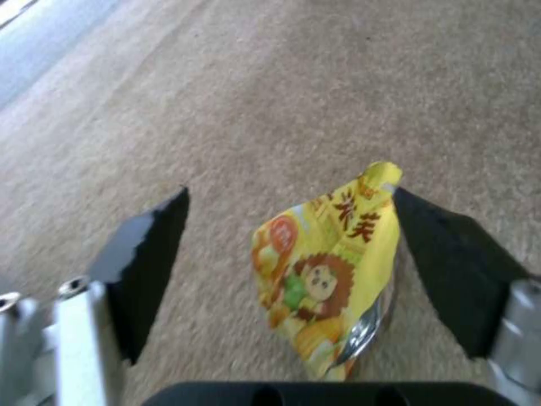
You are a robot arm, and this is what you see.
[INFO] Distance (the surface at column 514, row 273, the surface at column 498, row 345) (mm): 16
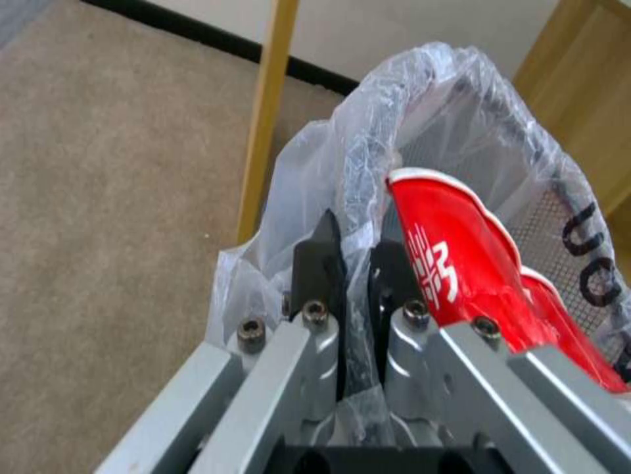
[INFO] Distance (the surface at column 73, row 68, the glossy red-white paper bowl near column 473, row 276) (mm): 919
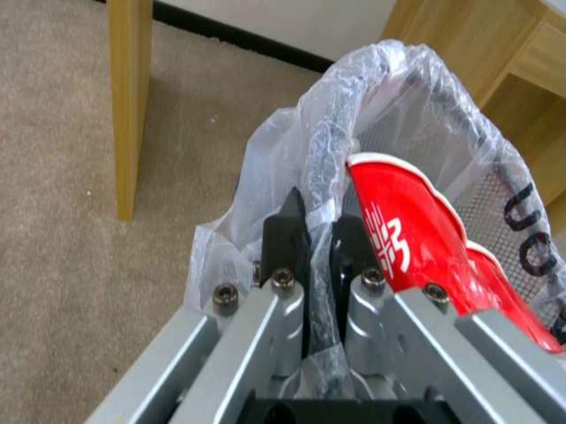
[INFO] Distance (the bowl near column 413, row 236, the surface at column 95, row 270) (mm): 502
